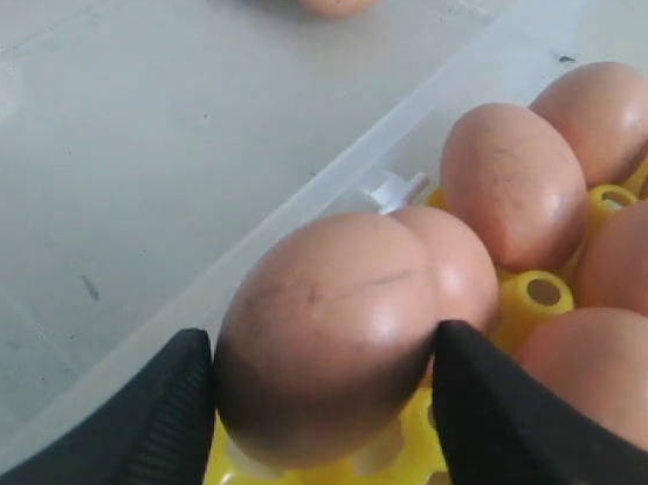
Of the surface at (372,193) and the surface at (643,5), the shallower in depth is the surface at (372,193).
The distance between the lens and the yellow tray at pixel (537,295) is 169 millimetres.
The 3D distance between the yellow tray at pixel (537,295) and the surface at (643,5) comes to 259 millimetres.
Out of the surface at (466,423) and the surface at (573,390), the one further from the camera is the surface at (573,390).
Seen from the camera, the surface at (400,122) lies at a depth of 185 millimetres.
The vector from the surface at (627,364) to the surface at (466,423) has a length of 48 millimetres.
